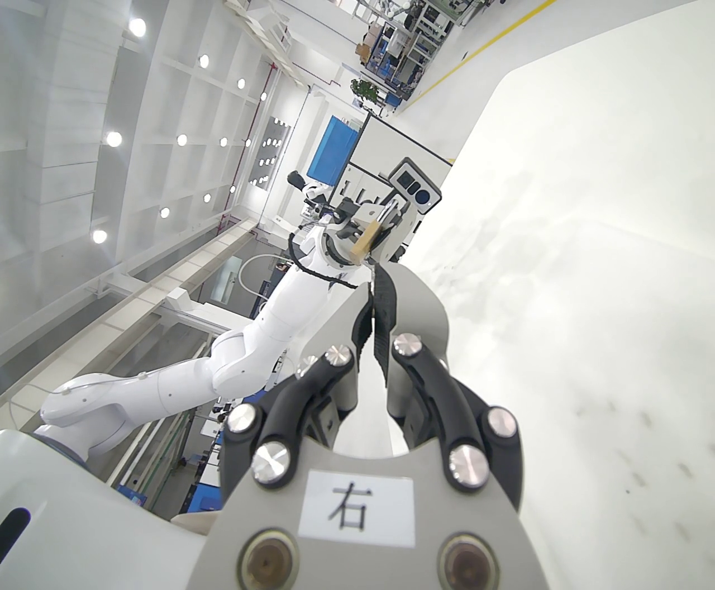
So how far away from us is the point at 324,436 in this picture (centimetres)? 8.1 centimetres
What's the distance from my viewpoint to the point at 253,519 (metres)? 0.051 metres
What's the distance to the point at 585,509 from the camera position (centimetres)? 14.8 centimetres
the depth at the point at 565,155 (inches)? 10.9 inches
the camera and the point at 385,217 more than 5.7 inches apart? yep
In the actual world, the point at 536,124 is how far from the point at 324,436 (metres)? 0.446 metres
